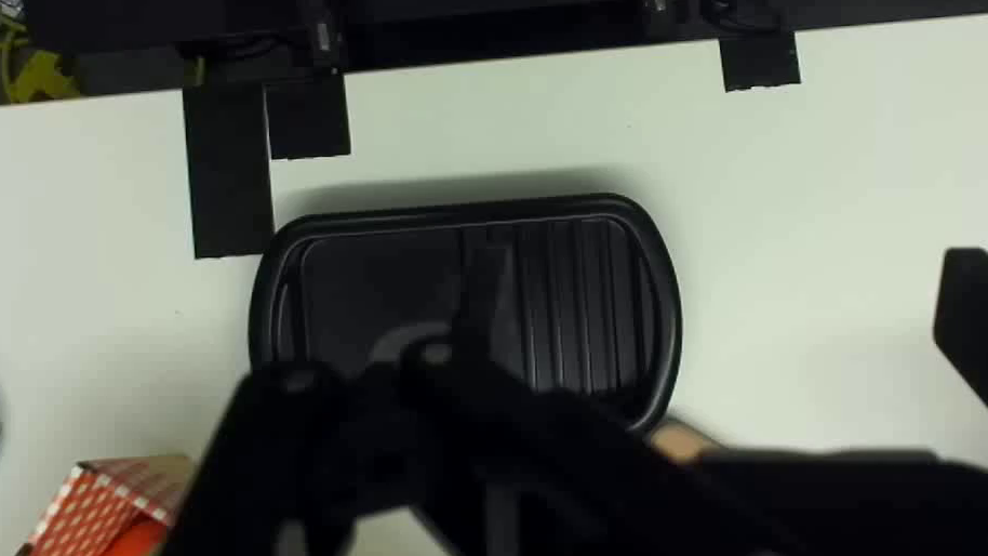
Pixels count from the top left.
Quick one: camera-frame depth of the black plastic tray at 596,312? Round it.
roughly 51 centimeters
